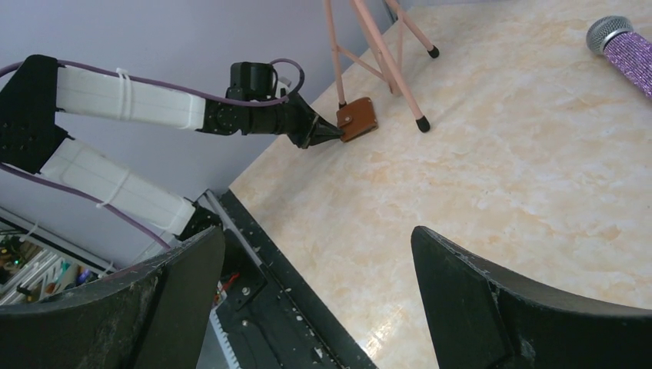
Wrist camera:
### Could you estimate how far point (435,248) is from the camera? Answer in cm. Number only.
11.9

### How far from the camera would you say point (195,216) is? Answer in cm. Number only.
51.7

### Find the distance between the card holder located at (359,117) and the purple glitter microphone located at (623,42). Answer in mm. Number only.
416

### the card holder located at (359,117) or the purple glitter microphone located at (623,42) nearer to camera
purple glitter microphone

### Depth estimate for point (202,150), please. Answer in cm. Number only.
81.8

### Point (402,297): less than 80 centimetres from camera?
yes

